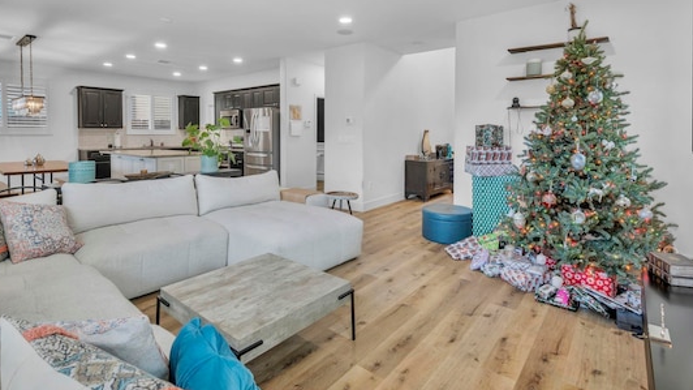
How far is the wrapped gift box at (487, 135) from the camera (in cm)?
410.2
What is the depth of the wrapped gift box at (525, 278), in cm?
283.4
